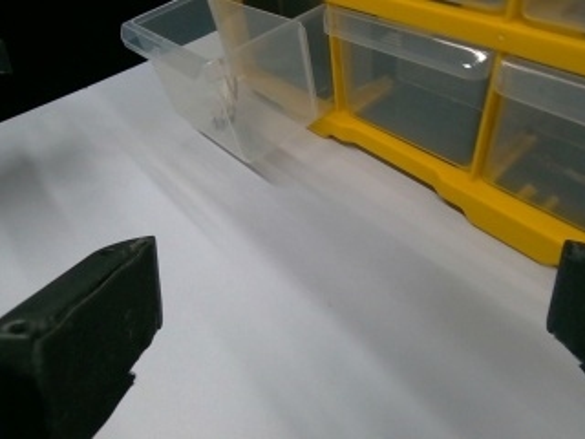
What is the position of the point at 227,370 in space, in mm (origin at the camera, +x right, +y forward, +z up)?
(-34, 211, -80)

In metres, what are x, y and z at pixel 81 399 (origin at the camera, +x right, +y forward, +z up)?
(-0.034, 0.065, -0.029)

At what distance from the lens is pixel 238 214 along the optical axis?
0.940 ft

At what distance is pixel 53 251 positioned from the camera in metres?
0.293

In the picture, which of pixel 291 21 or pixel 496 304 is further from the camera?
pixel 291 21

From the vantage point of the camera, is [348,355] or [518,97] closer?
[518,97]

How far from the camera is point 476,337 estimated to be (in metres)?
0.198

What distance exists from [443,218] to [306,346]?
120mm

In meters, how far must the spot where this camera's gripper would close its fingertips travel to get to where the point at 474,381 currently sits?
0.124

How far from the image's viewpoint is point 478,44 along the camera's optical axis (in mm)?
184

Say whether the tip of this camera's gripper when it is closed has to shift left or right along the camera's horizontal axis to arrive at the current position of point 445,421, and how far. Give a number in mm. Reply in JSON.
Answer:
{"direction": "right", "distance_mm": 55}

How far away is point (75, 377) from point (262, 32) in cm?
28.5

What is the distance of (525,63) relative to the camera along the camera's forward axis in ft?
0.565

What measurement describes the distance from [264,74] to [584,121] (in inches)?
6.97

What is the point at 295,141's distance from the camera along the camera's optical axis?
332 mm

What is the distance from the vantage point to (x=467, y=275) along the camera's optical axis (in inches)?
8.76

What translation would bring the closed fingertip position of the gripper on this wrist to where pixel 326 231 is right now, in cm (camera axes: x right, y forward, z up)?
(0.8, 15.1, 0.1)

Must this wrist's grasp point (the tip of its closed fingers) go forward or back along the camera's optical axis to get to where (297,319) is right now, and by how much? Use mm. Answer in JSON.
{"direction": "forward", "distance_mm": 112}

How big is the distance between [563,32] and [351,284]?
15.8cm

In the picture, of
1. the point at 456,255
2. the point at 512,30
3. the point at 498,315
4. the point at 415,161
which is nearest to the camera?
the point at 512,30

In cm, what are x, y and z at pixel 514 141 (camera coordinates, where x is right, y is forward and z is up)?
(11.9, 20.6, 4.2)

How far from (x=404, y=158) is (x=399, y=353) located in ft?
0.433

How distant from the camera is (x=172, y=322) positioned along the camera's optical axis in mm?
236

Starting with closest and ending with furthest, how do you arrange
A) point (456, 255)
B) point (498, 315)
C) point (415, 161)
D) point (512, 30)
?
point (512, 30) → point (498, 315) → point (456, 255) → point (415, 161)

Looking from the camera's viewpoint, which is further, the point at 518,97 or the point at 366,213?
the point at 366,213

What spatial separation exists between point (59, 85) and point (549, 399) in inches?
22.60

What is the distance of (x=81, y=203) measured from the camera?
1.063 ft
